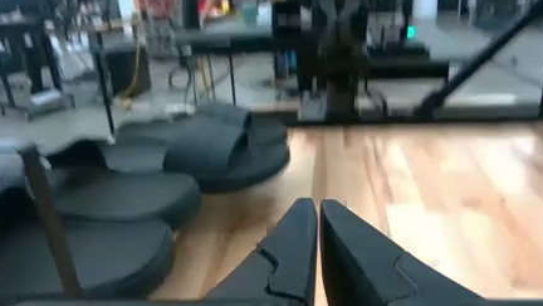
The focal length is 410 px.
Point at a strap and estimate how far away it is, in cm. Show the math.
Location: (205, 147)
Endpoints: (171, 140), (234, 156)
Size in pixels = sqrt((234 - 171)^2 + (156 - 140)^2) = 65 px
True size ≈ 8.6 cm
Depth = focal length * true size / size in pixels = 410 * 8.6 / 65 = 54.2 cm
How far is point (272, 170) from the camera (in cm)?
52.6
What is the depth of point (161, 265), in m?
0.336
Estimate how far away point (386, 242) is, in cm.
7.8
